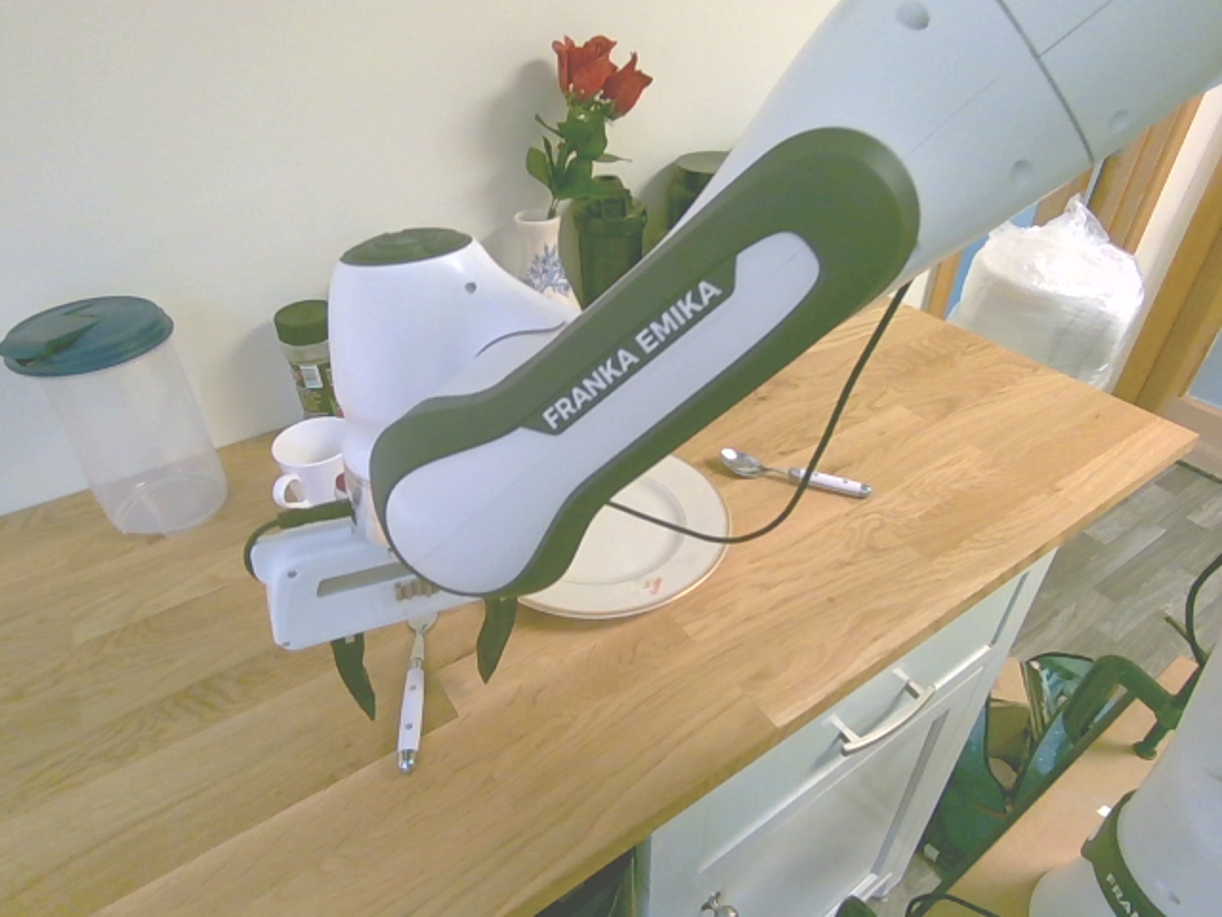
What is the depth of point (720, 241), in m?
0.25
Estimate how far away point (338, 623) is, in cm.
48.5
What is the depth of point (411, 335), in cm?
38.1
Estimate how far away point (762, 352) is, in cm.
26.5
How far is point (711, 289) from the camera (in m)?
0.26
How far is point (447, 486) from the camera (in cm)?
30.5
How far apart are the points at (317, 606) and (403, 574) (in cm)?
5.5
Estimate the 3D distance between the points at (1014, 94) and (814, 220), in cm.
7.5
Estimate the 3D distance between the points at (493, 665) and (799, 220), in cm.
44.0
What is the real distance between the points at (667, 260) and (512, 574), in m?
0.14
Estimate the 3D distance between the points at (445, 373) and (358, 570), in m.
0.15
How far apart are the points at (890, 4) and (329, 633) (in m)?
0.45
